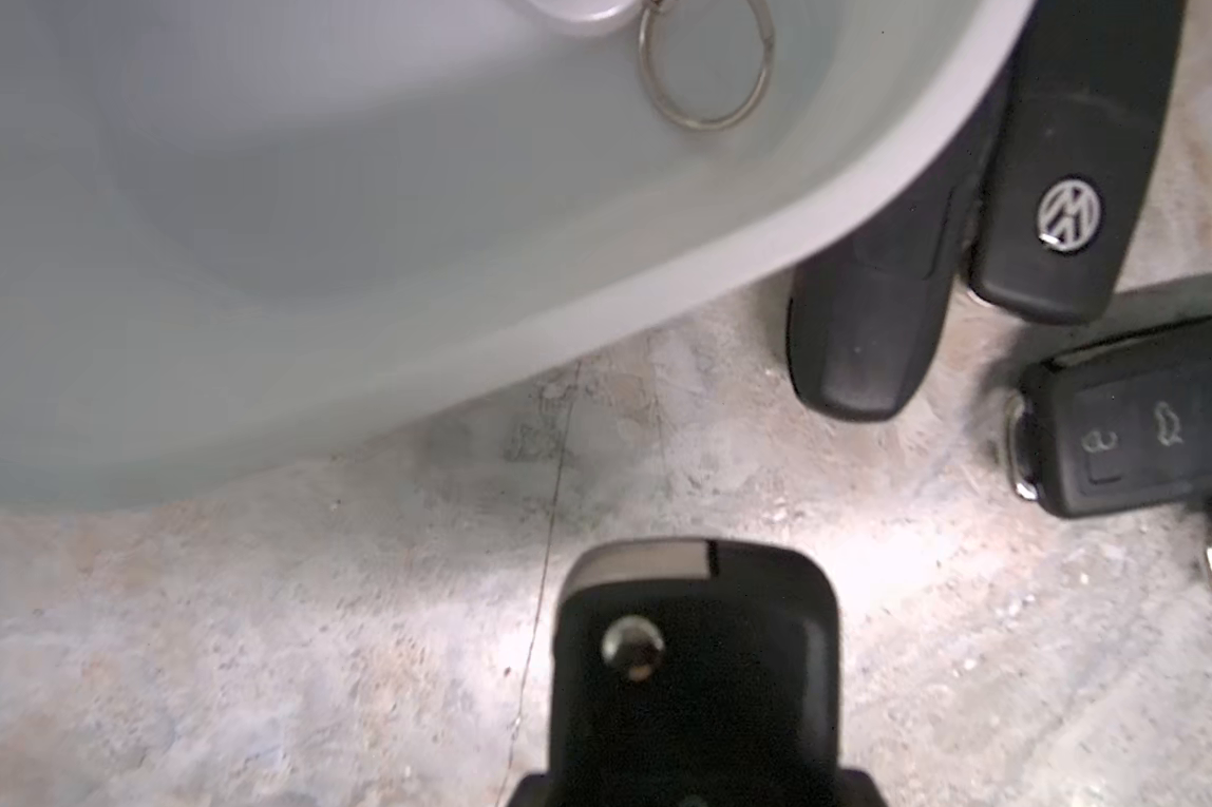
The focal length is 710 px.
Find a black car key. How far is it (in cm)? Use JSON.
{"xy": [1182, 412], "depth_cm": 14.4}
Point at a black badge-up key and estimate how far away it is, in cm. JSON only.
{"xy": [1098, 49], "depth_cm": 13.1}
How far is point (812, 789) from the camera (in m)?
0.080
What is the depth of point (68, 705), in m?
0.147
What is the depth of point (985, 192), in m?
0.136
